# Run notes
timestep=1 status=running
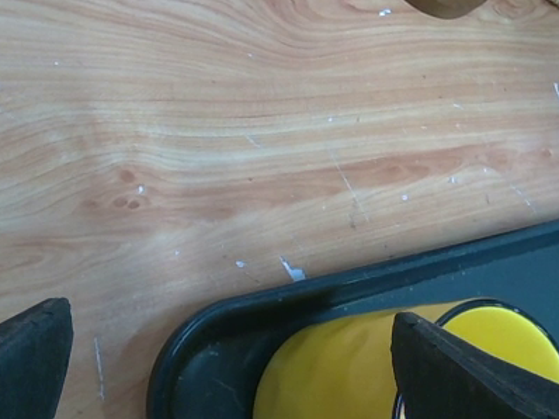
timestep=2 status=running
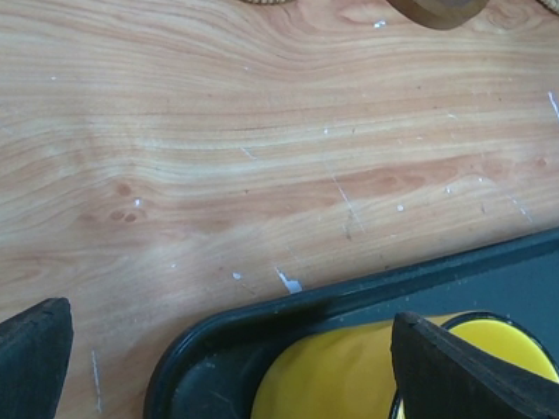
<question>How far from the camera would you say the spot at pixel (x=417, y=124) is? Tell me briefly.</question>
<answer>31.1 centimetres, roughly.</answer>
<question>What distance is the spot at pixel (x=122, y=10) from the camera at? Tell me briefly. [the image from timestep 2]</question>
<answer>I'd say 22.9 centimetres.</answer>
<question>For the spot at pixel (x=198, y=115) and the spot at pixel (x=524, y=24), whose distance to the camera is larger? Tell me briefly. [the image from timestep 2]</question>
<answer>The spot at pixel (x=524, y=24), I'd say.</answer>
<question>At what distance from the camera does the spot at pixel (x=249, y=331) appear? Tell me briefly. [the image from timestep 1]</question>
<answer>Roughly 22.1 centimetres.</answer>
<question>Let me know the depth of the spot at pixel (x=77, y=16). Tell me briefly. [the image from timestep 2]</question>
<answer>Depth: 21.8 centimetres.</answer>
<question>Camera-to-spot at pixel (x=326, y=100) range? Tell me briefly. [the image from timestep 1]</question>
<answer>27.4 centimetres or so.</answer>
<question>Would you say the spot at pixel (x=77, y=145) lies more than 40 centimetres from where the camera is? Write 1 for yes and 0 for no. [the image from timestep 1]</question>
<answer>0</answer>
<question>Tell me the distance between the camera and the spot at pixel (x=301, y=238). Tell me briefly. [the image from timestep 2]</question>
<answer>Roughly 25.1 centimetres.</answer>
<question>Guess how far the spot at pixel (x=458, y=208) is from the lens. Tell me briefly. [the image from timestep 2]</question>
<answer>Roughly 31.3 centimetres from the viewpoint.</answer>
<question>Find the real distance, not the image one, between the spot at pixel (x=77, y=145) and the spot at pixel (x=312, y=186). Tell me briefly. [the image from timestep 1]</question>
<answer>Straight line: 10.7 centimetres.</answer>
